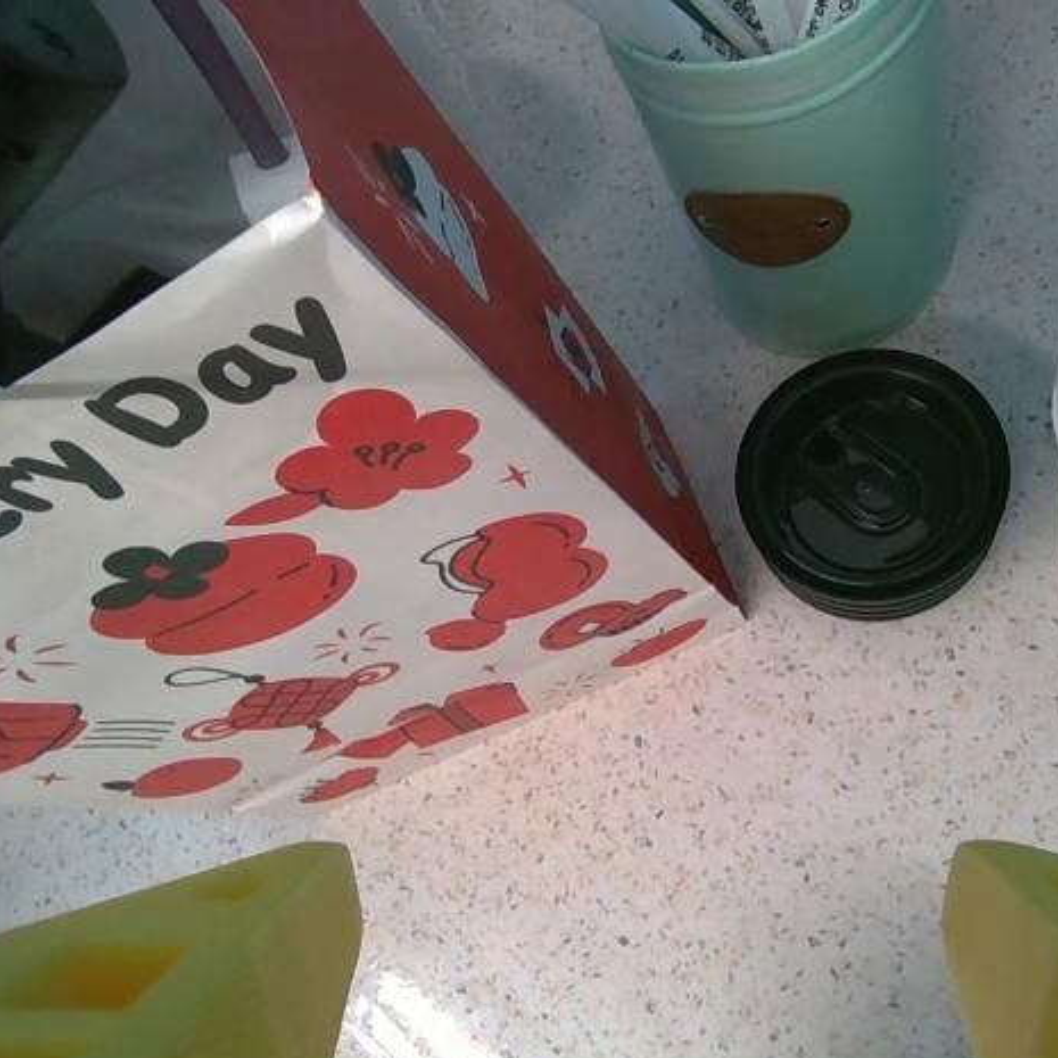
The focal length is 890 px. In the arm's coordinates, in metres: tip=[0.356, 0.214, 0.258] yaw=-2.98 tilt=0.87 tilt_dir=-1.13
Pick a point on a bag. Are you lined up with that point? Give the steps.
Bag: pixel (346, 510)
Spot straight below the gripper: (867, 893)
Offset right in the image ≈ -0.080 m
Offset up in the image ≈ 0.075 m
Image right, in the arm's axes = (cos(yaw), sin(yaw)) = (cos(-2.98), sin(-2.98)) = (-0.987, -0.161)
Image up, in the arm's axes = (-sin(yaw), cos(yaw)) = (0.161, -0.987)
Move = offset right × image right + offset up × image up = -0.080 × (-0.987, -0.161) + 0.075 × (0.161, -0.987) = (0.091, -0.061) m
Goal = tip + move = (0.356, 0.214) + (0.091, -0.061) = (0.447, 0.153) m
Length of the move = √(0.091² + (-0.061)²) = 0.110 m
Lined up (within 0.02 m)? 0.110 ≥ 0.02, so no
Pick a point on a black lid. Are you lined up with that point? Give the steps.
Black lid: pixel (872, 478)
Spot straight below the gripper: (867, 893)
Offset right in the image ≈ 0.019 m
Offset up in the image ≈ 0.137 m
Image right, in the arm's axes = (cos(yaw), sin(yaw)) = (cos(-2.98), sin(-2.98)) = (-0.987, -0.161)
Image up, in the arm's axes = (-sin(yaw), cos(yaw)) = (0.161, -0.987)
Move = offset right × image right + offset up × image up = 0.019 × (-0.987, -0.161) + 0.137 × (0.161, -0.987) = (0.003, -0.138) m
Goal = tip + move = (0.356, 0.214) + (0.003, -0.138) = (0.359, 0.076) m
Length of the move = √(0.003² + (-0.138)²) = 0.138 m
Lined up (within 0.02 m)? 0.138 ≥ 0.02, so no
